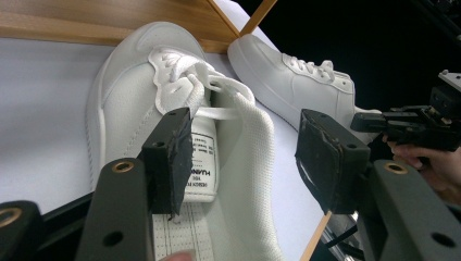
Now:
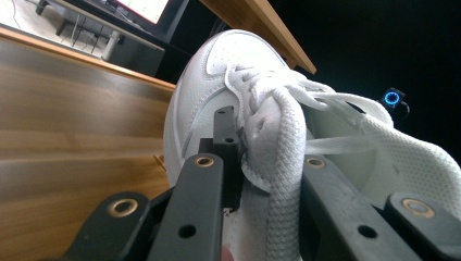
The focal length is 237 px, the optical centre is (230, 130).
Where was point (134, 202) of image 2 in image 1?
on the gripper
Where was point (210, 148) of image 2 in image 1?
on the gripper
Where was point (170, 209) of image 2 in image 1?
on the gripper
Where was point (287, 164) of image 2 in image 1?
moved
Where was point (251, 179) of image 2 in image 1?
moved
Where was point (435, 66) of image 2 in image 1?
out of view
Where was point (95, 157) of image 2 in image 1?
out of view
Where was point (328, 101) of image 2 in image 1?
moved
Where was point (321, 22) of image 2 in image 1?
out of view
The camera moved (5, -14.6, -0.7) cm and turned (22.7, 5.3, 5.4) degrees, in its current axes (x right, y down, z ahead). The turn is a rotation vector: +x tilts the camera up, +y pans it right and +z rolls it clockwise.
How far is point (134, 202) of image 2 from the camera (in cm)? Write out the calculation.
Match in image 1: it moves with the camera, so can't triangulate
Depth by eye ≈ 6.0 cm
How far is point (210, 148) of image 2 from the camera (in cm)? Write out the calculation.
Match in image 1: it moves with the camera, so can't triangulate
Depth by eye ≈ 9.2 cm
